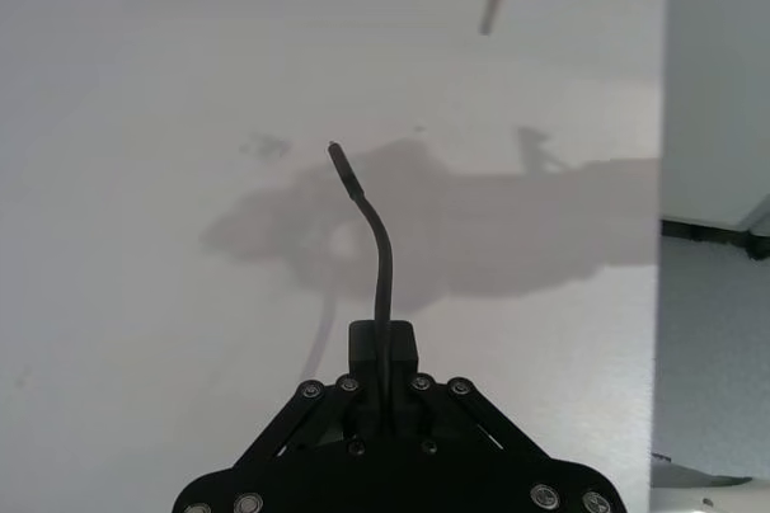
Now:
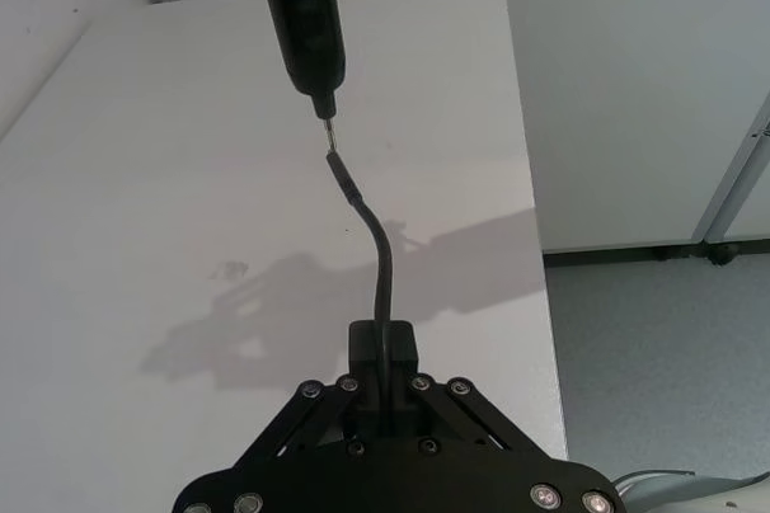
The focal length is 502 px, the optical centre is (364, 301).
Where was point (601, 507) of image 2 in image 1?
on the gripper
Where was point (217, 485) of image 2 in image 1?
on the gripper
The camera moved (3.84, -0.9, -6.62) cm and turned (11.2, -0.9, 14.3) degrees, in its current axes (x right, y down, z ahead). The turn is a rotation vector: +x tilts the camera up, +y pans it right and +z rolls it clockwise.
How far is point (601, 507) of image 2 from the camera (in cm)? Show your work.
Match in image 1: it moves with the camera, so can't triangulate
Estimated depth: about 10.8 cm
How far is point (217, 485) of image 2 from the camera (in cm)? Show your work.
Match in image 1: it moves with the camera, so can't triangulate
Estimated depth: about 11.2 cm
